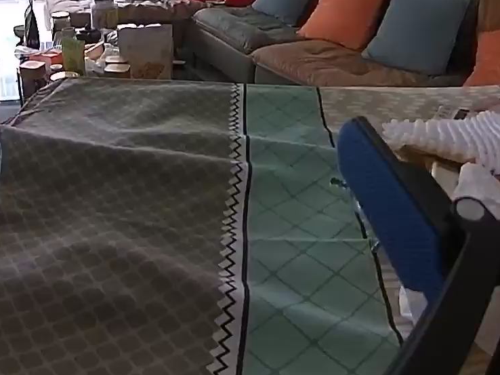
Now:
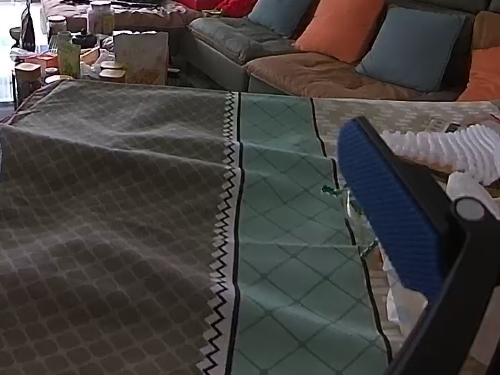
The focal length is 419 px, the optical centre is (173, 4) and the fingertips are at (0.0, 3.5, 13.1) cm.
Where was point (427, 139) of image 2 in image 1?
[436, 127]
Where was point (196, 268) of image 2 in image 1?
[203, 268]
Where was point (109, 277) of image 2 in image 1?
[115, 279]
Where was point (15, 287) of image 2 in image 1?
[20, 293]
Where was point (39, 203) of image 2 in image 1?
[44, 205]
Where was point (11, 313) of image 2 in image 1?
[16, 319]
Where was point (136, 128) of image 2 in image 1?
[140, 124]
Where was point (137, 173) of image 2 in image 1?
[142, 171]
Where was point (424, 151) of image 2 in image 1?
[434, 140]
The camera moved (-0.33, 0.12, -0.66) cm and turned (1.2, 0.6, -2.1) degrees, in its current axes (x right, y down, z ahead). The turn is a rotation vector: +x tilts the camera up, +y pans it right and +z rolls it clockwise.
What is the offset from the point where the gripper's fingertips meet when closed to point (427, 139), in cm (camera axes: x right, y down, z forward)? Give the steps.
In image 1: (436, 127)
Lens distortion: too large to triangulate
Depth by eye ~ 24.0 cm
Right of the camera ~ 17.6 cm
Down from the camera ~ 9.4 cm
From the fingertips = (right, down, depth) - fingertips = (17.6, 9.4, 24.0) - (0.0, 3.5, 13.1) = (17.6, 5.9, 10.9) cm
If I closed now, would that point be between the fingertips? no
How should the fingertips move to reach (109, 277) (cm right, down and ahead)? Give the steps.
In image 1: (115, 279)
Lens distortion: large, but it mostly cancels out here
With the camera's turn undone = (115, 279) rotated by (-1.2, -0.6, 2.1) degrees = (99, 290)
Shift in y = 290 - 277 = 13 px
Pixels from centre = 290 - 4 = 286 px
Depth = (focal length * move down - pixels from centre * move ahead) / shift = (419 * 0.12 - 286 * (-0.66)) / 13 = (50.28 - (-188.76)) / 13 = 239.04 / 13 = 18.4 cm
Right of the camera ~ -3.4 cm
Down from the camera ~ 14.4 cm
From the fingertips = (right, down, depth) - fingertips = (-3.4, 14.4, 18.4) - (0.0, 3.5, 13.1) = (-3.4, 10.9, 5.3) cm
If I closed now, would that point be between the fingertips? no
